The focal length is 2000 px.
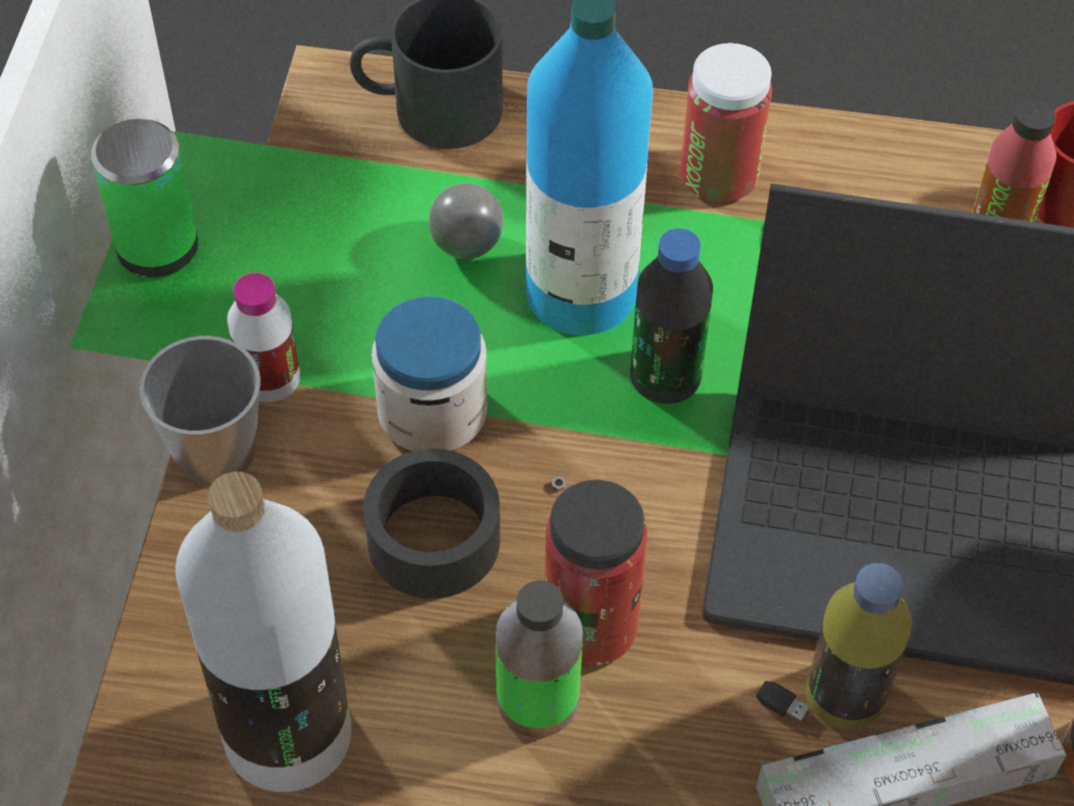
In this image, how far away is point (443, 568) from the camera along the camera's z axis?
4.593 ft

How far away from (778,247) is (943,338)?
14.2 centimetres

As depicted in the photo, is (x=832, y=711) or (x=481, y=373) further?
(x=481, y=373)

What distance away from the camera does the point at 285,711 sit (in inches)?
49.28

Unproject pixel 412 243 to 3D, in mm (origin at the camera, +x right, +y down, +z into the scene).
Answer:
(-101, -129, 1618)

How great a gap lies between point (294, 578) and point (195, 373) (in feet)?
1.19

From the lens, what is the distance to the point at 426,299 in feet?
4.80

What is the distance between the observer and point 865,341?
147.5cm

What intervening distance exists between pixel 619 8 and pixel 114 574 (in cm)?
125.9

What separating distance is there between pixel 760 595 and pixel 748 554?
0.03 metres

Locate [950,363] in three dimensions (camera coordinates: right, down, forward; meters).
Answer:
(0.306, -0.029, 1.474)

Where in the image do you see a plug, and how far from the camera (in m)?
(781, 700), 1.382 m

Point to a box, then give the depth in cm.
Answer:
(924, 761), 132.5 cm

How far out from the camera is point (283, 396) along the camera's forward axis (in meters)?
1.53

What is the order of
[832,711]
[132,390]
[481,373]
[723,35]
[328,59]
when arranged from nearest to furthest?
[832,711] → [481,373] → [328,59] → [132,390] → [723,35]

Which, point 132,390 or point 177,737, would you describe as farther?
point 132,390

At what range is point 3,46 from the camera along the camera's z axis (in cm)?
272.9

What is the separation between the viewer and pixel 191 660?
1405 millimetres

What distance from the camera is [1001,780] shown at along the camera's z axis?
4.382 feet
